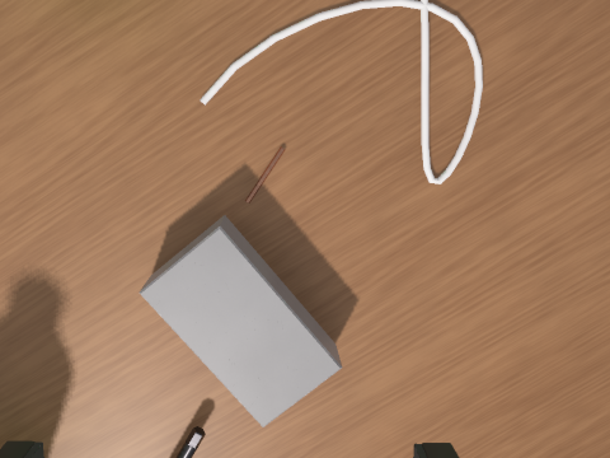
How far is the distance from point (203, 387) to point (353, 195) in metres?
0.155

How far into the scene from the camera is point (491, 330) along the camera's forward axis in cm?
36.5

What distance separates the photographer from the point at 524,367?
372 mm

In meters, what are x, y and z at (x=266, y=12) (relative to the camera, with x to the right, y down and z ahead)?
(-0.022, -0.121, 0.317)

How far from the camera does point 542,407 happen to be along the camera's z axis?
14.91 inches

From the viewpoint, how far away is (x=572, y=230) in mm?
355

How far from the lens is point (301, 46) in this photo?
0.322m

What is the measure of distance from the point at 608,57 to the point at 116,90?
28.4 cm

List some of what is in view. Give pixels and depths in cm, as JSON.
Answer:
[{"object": "block", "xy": [242, 322], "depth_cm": 31.7}]

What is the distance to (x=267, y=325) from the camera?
318mm

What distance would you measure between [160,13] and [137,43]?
0.021 m

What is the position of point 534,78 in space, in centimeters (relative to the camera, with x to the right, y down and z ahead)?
(13.3, -8.7, 33.4)

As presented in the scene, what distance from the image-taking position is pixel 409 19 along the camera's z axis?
32.3 cm

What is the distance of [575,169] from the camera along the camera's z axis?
347mm
